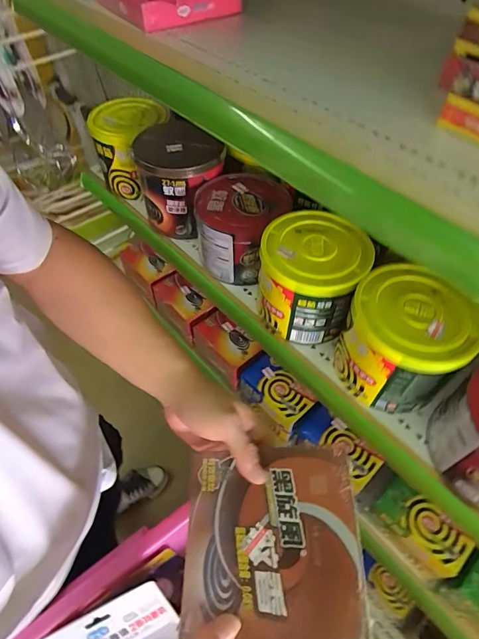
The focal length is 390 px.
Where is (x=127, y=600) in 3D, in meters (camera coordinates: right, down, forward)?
(-0.127, 0.318, 0.438)

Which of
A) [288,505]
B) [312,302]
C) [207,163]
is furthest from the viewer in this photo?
[207,163]

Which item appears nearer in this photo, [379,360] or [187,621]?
[187,621]

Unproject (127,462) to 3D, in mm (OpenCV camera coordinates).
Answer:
(-358, 458, 1235)

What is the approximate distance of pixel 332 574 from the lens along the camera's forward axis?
0.28 m

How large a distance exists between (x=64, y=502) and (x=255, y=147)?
0.34 m

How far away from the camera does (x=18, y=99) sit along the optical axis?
0.86 m

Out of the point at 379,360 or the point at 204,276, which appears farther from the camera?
the point at 204,276

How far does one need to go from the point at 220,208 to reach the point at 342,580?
442mm

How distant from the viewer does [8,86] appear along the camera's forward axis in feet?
2.72

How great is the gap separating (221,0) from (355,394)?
0.48 m

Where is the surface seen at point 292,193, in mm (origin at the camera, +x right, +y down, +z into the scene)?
(77, -182, 559)

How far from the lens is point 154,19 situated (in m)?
0.42

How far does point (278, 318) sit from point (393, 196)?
26.0 centimetres

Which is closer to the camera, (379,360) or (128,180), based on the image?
(379,360)

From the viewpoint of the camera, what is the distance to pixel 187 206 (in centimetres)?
58.2

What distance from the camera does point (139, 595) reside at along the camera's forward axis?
0.44 metres

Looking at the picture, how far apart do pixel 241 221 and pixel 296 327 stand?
0.524 feet

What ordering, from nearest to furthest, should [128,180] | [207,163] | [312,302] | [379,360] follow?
[379,360], [312,302], [207,163], [128,180]

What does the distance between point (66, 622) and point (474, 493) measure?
1.499 ft

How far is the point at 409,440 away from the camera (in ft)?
1.46

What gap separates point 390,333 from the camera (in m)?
0.40

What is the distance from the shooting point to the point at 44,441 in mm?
325
